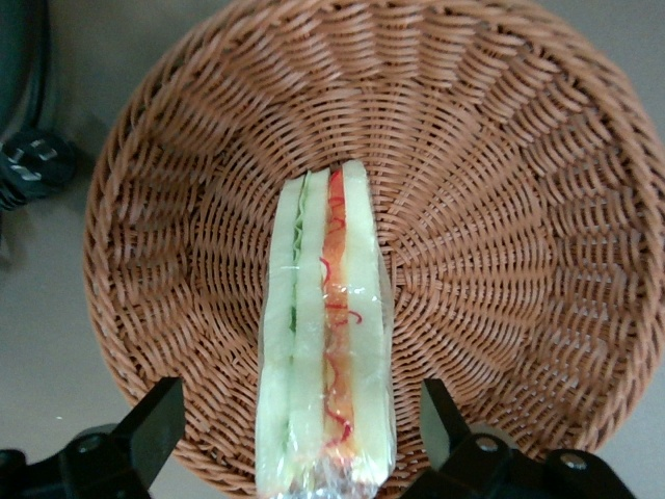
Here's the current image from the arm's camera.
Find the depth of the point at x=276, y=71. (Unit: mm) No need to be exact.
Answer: 204 mm
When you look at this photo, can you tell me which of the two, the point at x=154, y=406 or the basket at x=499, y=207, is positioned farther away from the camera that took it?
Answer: The basket at x=499, y=207
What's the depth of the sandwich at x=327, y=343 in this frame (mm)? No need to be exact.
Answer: 160 mm
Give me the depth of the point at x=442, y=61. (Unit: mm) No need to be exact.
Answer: 200 mm
